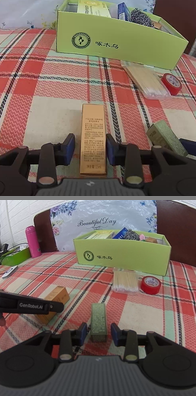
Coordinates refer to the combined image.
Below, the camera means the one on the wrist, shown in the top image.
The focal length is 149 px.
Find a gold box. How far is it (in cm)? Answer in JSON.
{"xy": [93, 139], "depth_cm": 13.3}
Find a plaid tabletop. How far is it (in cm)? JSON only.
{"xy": [2, 89], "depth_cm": 19.7}
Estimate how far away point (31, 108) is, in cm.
18.7
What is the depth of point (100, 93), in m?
0.225
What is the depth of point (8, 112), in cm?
17.5
